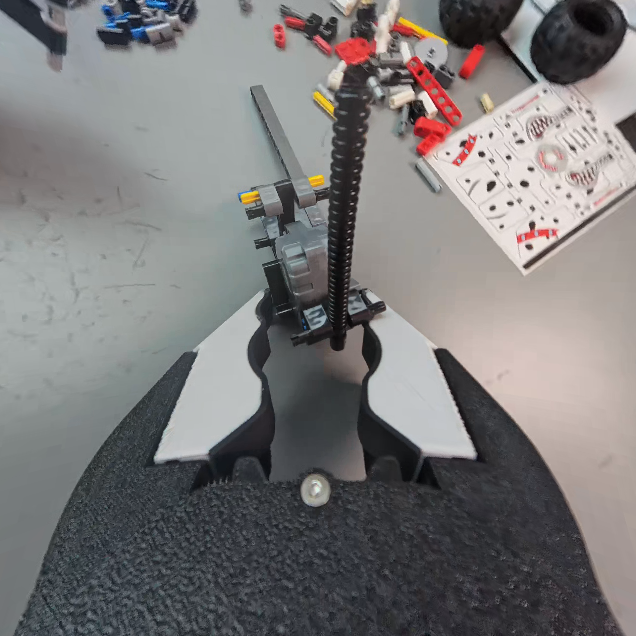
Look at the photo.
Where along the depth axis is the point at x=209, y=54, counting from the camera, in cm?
The point at x=209, y=54 sits about 18.4 cm away.

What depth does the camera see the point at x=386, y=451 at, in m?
The camera is 0.070 m from the point at x=386, y=451.

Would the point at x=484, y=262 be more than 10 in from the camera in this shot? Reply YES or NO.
NO

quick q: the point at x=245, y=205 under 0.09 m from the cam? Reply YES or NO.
NO

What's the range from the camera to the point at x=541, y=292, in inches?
Roughly 6.7 in from the viewpoint.

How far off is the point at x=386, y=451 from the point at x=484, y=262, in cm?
They're about 15.2 cm apart.

